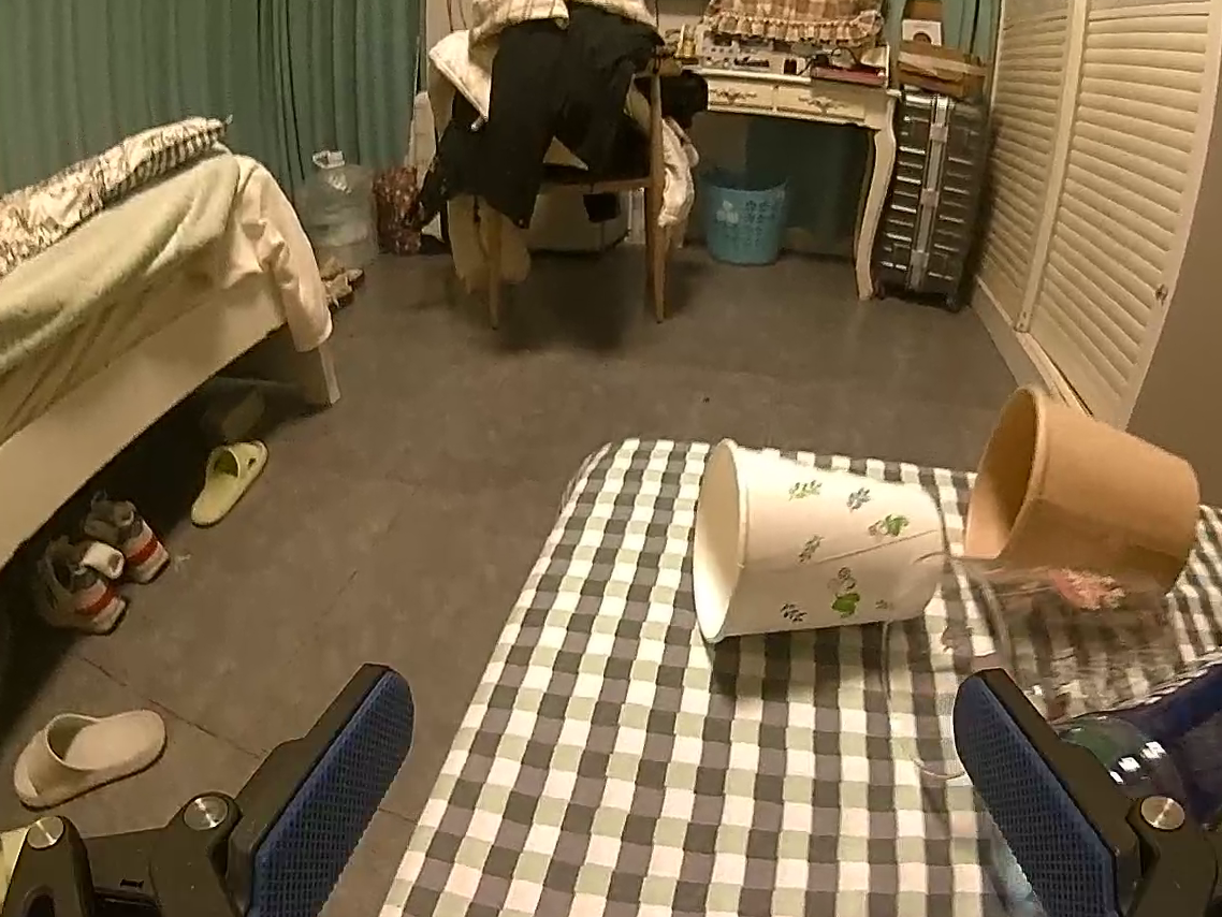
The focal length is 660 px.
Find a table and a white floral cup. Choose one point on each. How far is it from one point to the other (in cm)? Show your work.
Table: at (652, 878), depth: about 16.9 cm
White floral cup: at (815, 556), depth: about 21.3 cm
Gap in the image plane: about 10.5 cm
Depth gap = 21.3 - 16.9 = 4.4 cm
Straight-line distance = sqrt(gap in the image plane^2 + depth gap^2) = sqrt(10.5^2 + 4.4^2) = 11.4 cm
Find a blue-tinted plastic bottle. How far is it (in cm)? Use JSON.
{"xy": [1212, 739], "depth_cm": 12.8}
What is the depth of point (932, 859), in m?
0.17
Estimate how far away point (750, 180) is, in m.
2.24
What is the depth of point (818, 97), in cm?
173.5
